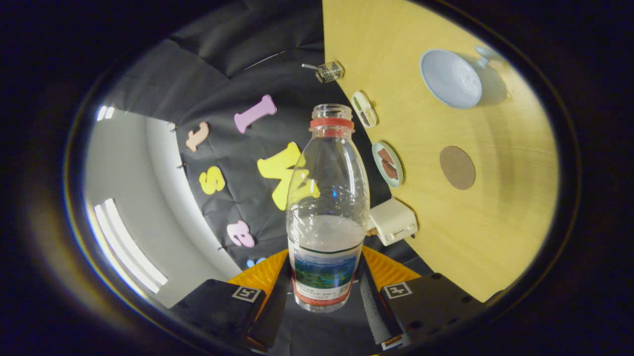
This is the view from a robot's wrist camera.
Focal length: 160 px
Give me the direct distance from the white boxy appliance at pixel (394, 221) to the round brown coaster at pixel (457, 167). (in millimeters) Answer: 328 millimeters
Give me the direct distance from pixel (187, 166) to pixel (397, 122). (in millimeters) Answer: 1342 millimeters
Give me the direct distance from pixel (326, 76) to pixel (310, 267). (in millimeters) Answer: 673 millimeters
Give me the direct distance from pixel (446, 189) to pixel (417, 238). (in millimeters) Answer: 354 millimeters
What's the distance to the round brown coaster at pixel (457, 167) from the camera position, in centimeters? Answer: 21.0 centimeters
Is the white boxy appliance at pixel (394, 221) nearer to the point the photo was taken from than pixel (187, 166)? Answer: yes
